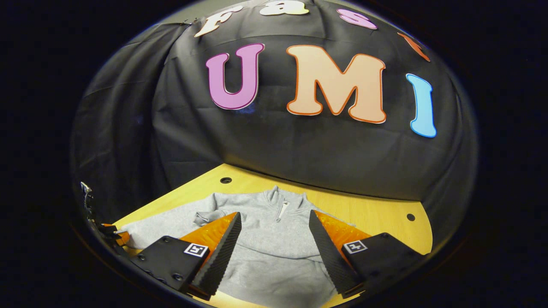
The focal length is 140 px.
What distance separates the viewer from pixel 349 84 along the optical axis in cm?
37.1

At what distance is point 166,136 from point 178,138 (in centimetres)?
10.5

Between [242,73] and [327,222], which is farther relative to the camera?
[242,73]

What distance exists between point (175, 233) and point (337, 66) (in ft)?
2.65

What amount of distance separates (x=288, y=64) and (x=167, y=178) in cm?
101.2

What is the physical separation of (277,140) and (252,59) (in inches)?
15.16

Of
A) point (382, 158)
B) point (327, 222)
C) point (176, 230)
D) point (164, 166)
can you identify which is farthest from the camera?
point (164, 166)

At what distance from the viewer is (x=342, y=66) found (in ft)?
1.14

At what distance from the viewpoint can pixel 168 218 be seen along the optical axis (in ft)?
1.01

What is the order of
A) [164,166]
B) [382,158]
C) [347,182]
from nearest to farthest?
1. [382,158]
2. [347,182]
3. [164,166]

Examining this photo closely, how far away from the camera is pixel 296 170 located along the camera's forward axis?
56.9cm

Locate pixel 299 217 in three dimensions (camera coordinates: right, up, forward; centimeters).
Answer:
(7.7, -21.1, 38.7)

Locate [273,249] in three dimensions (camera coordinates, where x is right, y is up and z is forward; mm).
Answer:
(-2, -261, 271)

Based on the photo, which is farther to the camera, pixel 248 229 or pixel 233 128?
pixel 233 128

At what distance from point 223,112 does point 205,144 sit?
239mm

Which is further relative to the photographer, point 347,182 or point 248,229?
point 347,182

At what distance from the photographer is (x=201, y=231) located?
93mm

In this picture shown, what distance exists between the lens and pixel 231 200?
430mm

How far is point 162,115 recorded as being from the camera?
1.929ft

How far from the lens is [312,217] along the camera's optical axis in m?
0.14

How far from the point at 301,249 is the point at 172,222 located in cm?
39.4

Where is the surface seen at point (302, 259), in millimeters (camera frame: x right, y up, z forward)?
(68, -281, 242)

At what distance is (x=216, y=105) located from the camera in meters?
0.54
